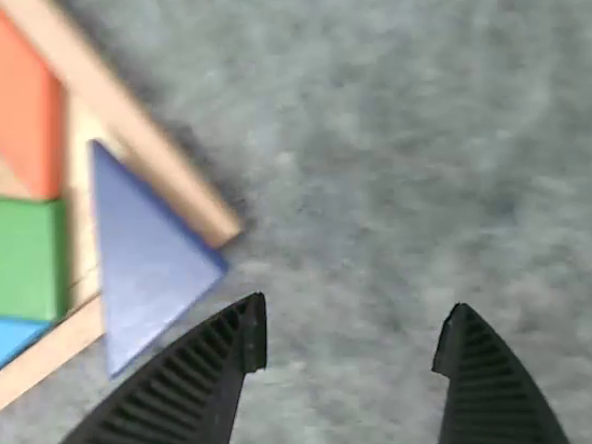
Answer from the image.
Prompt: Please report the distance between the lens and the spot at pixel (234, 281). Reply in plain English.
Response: The depth is 149 mm.

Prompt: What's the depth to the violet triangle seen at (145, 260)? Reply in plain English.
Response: About 132 mm from the camera.

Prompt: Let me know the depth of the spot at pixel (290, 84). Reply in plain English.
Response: 136 mm.

